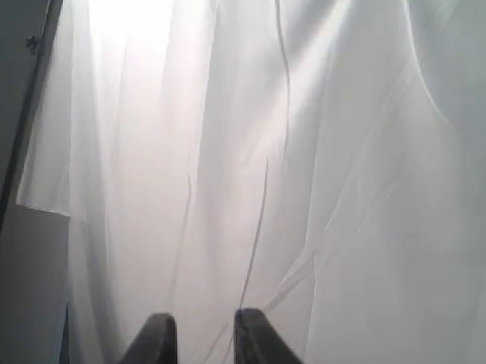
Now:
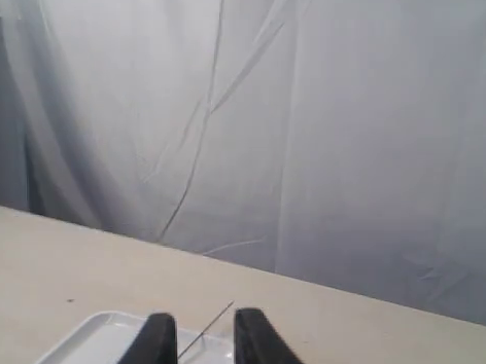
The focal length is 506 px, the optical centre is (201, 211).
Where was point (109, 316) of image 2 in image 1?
out of view
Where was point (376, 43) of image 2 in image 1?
[388, 310]
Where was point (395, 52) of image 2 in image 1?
[405, 321]
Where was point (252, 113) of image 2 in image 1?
hidden
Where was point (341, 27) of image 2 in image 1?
[359, 290]
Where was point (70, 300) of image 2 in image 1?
out of view
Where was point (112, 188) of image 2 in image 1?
out of view
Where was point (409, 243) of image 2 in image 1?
out of view
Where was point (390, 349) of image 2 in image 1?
out of view
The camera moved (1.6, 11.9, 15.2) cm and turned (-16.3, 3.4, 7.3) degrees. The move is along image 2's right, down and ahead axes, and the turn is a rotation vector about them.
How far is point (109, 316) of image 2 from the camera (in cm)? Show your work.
In image 1: out of view, so can't triangulate
Depth ≈ 61.2 cm
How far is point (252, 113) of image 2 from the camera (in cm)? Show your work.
In image 1: hidden, so can't triangulate
Depth ≈ 85.2 cm
